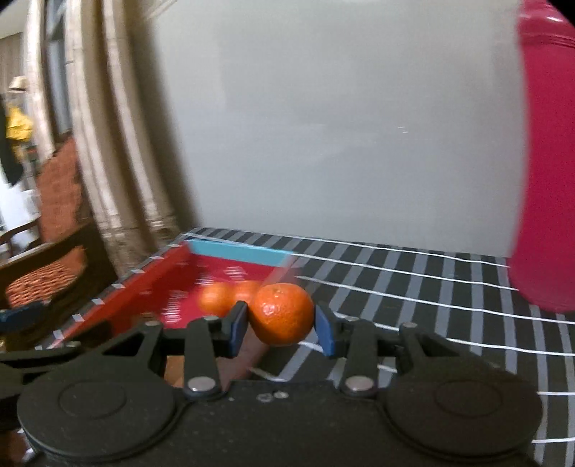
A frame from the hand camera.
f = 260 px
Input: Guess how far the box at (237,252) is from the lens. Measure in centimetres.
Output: 32.3
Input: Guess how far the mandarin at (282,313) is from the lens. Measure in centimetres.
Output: 12.1
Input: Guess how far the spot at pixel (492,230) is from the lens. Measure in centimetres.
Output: 28.9
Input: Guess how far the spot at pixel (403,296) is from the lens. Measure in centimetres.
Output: 26.8
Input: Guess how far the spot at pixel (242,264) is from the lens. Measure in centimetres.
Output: 32.8
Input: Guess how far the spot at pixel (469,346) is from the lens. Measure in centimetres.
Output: 18.6
